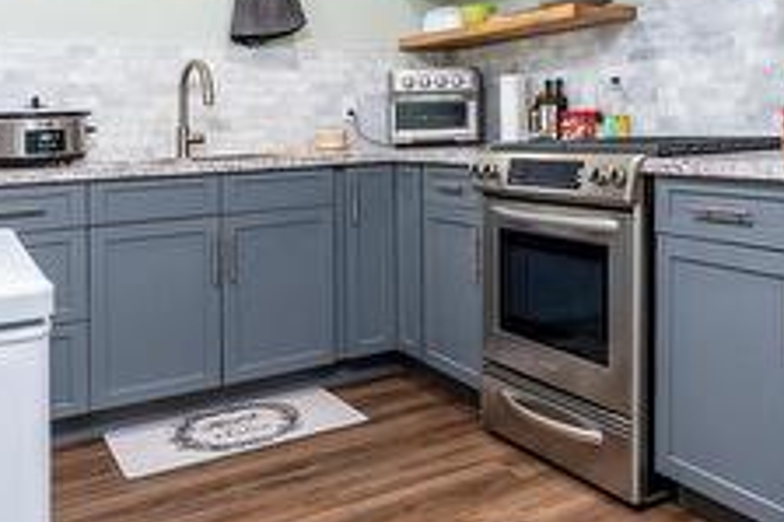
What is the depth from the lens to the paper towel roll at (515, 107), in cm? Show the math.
Opposite edges: (513, 72), (513, 142)
Real size across the view ≈ 32.0 cm
Size in the image = 142 - 72 = 70 px
Focal length ≈ 840 px
Depth = focal length × real size / size in the image = 840 × 32.0 / 70 = 384.0 cm
